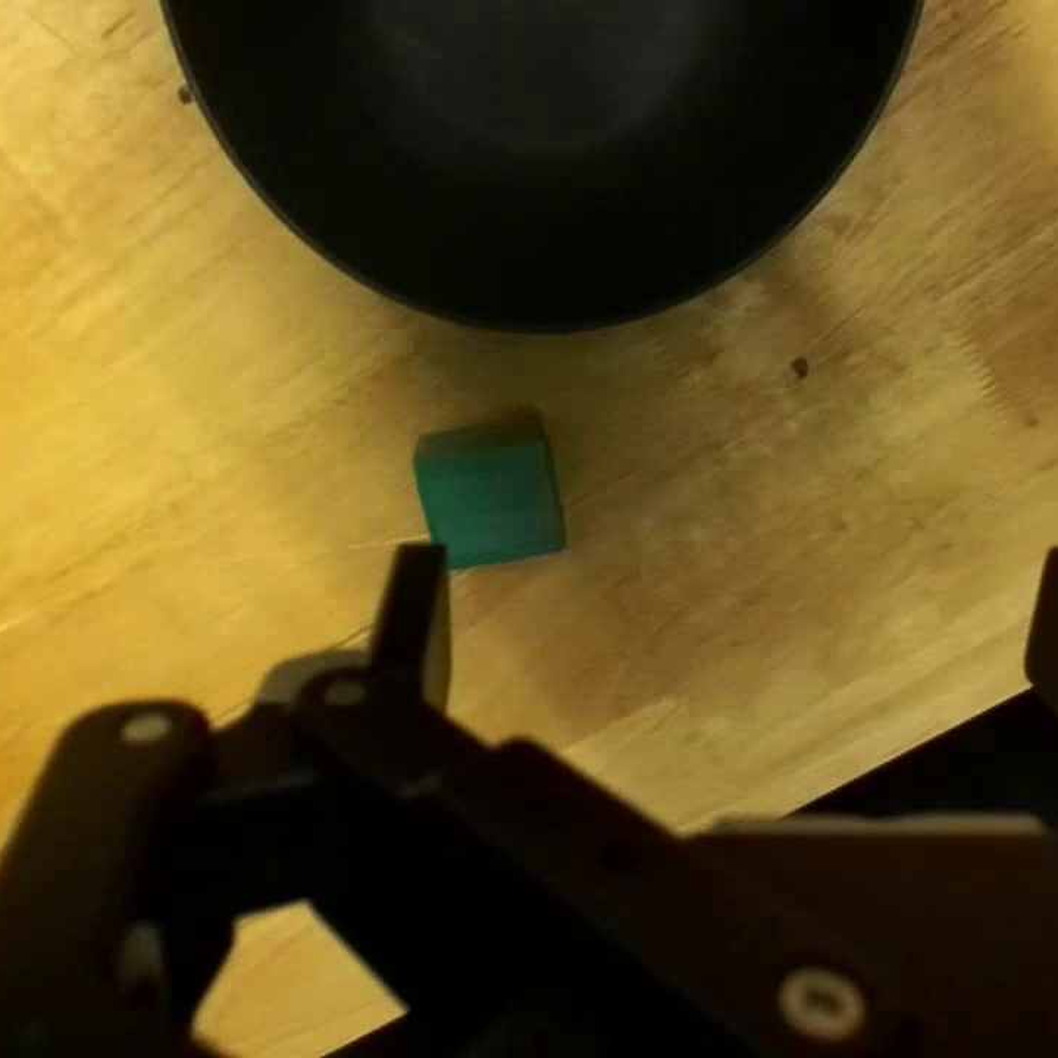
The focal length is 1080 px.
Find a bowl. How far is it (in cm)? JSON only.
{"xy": [548, 177], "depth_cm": 31.5}
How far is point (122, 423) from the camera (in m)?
0.36
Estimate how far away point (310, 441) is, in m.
0.36
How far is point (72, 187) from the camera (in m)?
0.33
